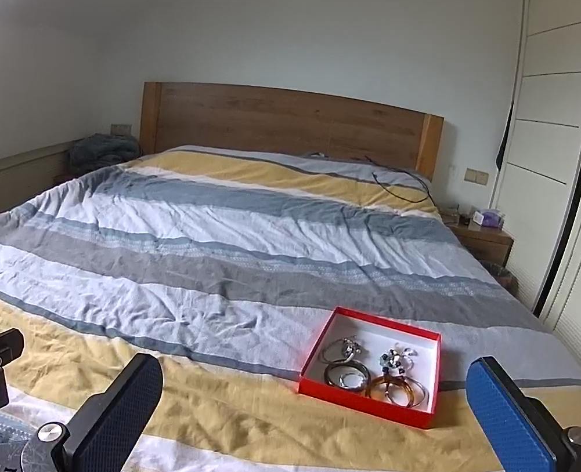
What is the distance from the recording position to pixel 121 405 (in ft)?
0.269

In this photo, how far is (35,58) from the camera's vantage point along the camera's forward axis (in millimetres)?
1420

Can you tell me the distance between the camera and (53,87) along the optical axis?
5.447ft

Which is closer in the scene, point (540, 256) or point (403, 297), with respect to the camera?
point (403, 297)

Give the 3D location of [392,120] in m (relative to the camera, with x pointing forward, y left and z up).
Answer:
(1.984, -0.594, 0.688)

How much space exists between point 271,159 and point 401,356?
1398mm

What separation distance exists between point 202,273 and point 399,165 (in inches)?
63.15

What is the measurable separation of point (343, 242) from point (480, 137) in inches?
60.71

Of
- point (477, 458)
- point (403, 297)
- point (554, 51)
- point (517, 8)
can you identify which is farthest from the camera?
point (517, 8)

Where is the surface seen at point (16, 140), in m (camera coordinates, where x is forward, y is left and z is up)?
(1.478, 1.499, 0.536)

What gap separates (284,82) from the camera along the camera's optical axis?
2015 mm

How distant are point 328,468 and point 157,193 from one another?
127.0 cm

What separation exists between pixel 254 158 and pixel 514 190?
155.3 centimetres

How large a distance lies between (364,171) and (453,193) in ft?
2.405

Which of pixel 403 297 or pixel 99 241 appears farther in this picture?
pixel 99 241

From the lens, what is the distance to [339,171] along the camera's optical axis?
181.1cm

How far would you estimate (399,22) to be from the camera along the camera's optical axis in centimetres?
184.2

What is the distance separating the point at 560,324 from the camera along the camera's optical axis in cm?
127.9

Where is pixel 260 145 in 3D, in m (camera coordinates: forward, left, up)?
(2.084, 0.179, 0.537)

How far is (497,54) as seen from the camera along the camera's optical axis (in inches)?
71.60

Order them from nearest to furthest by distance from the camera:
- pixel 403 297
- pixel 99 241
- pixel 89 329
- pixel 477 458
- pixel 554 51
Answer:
1. pixel 477 458
2. pixel 89 329
3. pixel 403 297
4. pixel 99 241
5. pixel 554 51

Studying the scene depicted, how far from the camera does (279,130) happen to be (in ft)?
6.725
